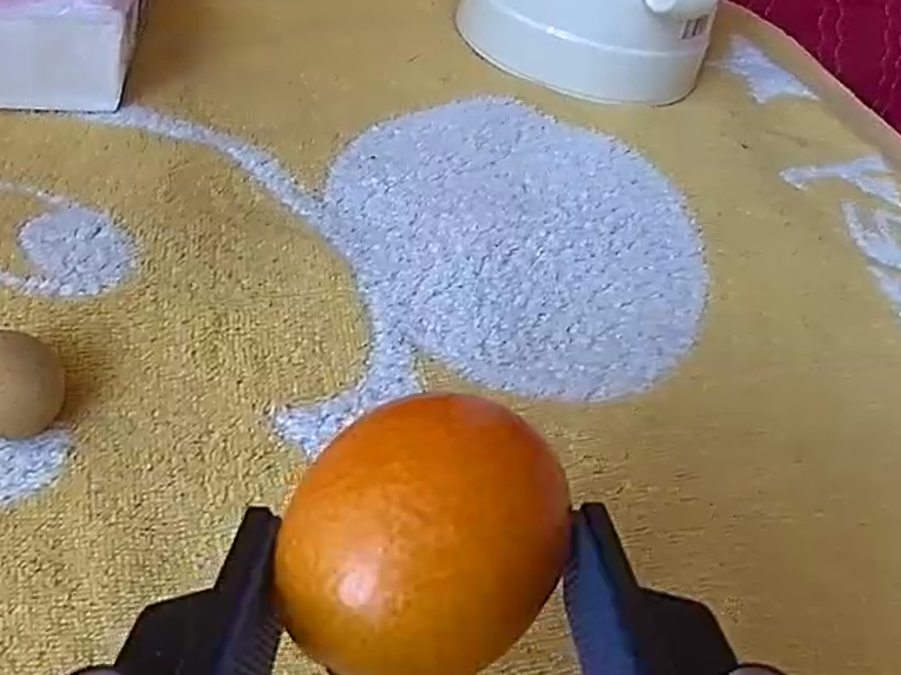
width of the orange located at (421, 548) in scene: 4 centimetres
